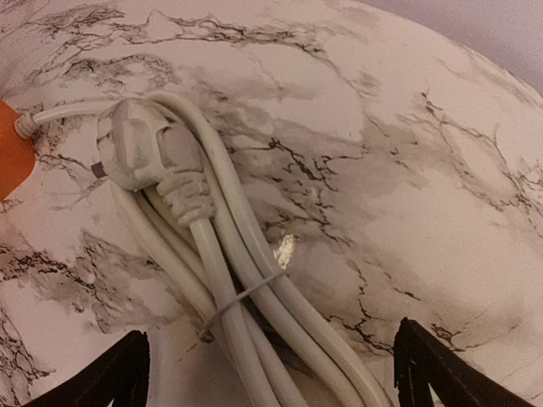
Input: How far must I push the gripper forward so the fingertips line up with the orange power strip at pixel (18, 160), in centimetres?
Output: ~5.9 centimetres
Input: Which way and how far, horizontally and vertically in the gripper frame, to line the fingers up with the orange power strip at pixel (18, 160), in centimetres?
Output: 13.8 centimetres left; 5.5 centimetres up
